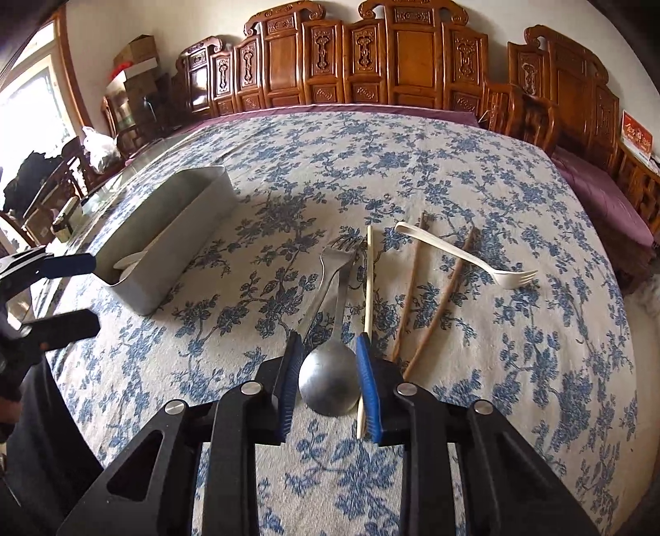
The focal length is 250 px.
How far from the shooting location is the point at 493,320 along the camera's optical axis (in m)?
0.176

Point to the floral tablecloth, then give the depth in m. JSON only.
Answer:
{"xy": [495, 371], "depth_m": 0.150}

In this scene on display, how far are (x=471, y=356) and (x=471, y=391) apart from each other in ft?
0.090

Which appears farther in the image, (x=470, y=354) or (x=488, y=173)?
(x=488, y=173)

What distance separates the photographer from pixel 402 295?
0.204 metres

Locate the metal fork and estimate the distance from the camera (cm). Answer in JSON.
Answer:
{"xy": [330, 268], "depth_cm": 23.1}

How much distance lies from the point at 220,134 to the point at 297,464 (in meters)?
0.770

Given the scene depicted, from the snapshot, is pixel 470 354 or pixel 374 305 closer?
pixel 470 354

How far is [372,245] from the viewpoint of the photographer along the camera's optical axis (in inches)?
9.37

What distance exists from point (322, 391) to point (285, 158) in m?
0.377

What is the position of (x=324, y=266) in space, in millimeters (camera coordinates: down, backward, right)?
(-11, -234, -4)

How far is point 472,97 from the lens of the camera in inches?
31.42

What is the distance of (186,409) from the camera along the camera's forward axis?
0.211 ft

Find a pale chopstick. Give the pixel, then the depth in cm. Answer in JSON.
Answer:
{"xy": [368, 289], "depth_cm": 20.7}

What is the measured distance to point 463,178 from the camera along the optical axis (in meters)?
0.310

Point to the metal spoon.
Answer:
(329,382)

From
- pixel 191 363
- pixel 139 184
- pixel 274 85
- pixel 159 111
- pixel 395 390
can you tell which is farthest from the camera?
pixel 159 111

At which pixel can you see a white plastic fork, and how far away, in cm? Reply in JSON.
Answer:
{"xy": [466, 258], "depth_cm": 20.6}

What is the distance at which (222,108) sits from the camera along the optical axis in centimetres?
130.1

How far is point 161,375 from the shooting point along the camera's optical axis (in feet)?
0.581

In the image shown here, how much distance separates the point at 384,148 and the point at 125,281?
0.418m

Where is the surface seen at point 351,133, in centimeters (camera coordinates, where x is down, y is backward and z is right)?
(-28.8, -44.6, 4.6)
